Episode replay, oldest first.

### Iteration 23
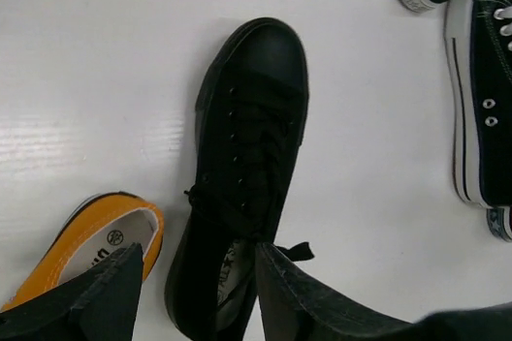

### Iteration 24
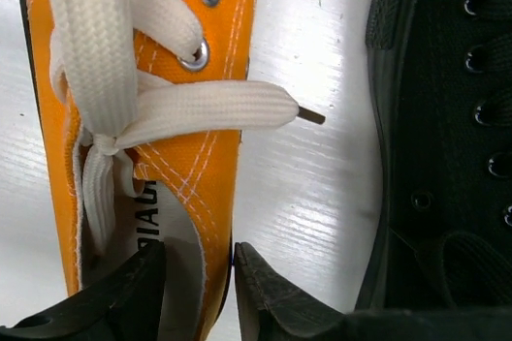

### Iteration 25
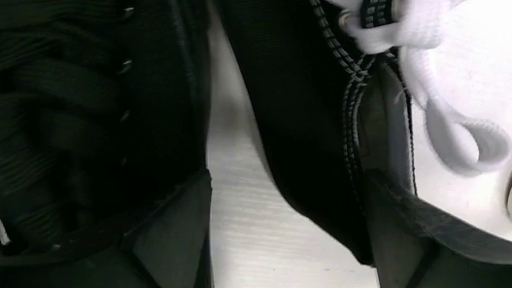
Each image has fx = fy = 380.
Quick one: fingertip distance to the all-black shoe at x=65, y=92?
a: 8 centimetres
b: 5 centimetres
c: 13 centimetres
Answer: a: 8 centimetres
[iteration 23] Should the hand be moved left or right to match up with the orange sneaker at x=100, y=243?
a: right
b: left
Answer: b: left
